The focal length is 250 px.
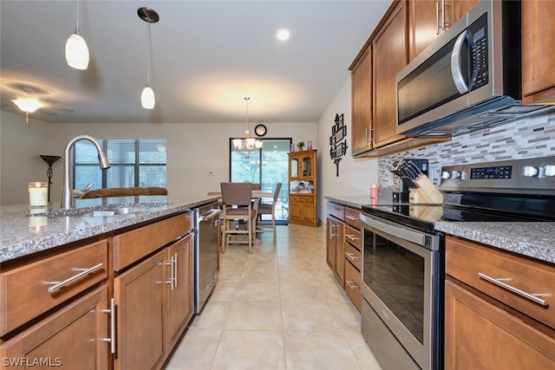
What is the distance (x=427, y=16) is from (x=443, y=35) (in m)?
0.33

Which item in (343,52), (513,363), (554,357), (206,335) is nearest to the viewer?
(554,357)

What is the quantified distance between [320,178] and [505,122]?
4.87 m

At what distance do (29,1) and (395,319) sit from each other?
375cm

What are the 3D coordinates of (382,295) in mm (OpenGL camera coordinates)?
(564, -594, -1318)

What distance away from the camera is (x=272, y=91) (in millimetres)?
4355

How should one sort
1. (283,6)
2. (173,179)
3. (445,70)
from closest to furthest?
(445,70) < (283,6) < (173,179)

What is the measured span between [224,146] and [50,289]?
620cm

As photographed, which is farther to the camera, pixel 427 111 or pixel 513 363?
pixel 427 111

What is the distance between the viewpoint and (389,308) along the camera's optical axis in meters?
1.24

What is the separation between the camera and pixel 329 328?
5.64 ft

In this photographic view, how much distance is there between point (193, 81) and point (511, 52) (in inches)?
153

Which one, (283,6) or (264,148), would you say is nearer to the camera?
(283,6)

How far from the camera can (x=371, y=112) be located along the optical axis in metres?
2.27

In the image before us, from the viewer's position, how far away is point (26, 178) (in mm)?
6129

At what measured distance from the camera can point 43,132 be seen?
6504 mm

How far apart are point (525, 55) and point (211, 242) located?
214 centimetres

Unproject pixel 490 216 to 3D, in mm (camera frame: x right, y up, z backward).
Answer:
(920, -135, -1065)

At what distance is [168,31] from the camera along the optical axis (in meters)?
2.63

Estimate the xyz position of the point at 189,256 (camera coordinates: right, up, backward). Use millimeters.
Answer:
(-584, -472, -1636)

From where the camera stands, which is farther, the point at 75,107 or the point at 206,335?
the point at 75,107

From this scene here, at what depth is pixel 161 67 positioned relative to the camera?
11.3 ft

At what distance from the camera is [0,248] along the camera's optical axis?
0.50 meters
